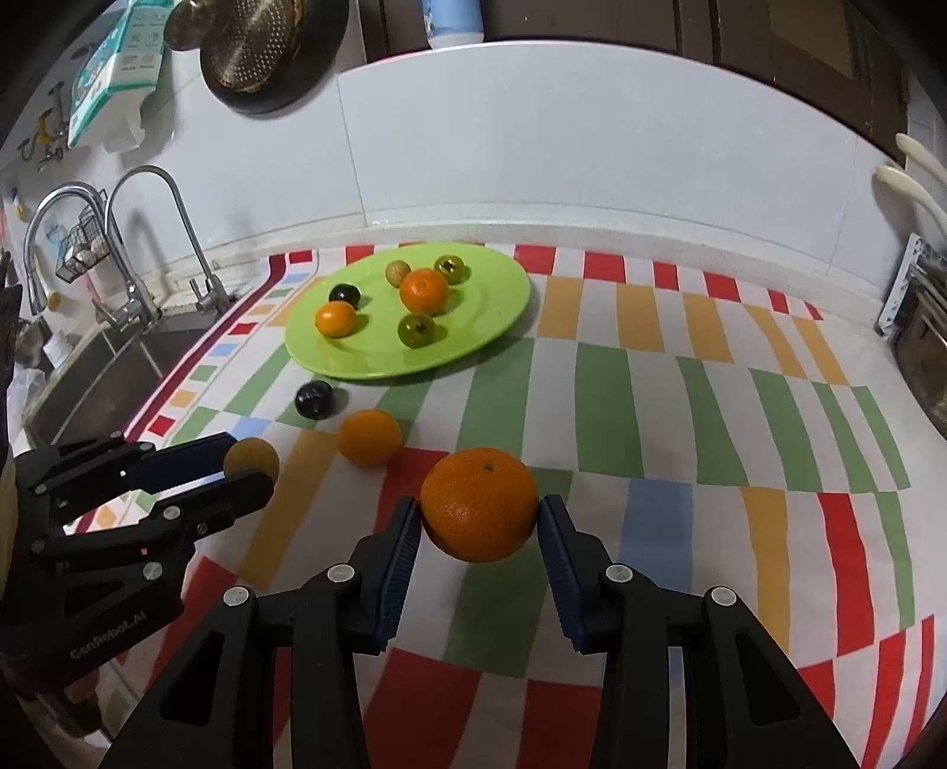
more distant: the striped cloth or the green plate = green plate
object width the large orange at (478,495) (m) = 0.037
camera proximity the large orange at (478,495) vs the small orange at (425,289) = large orange
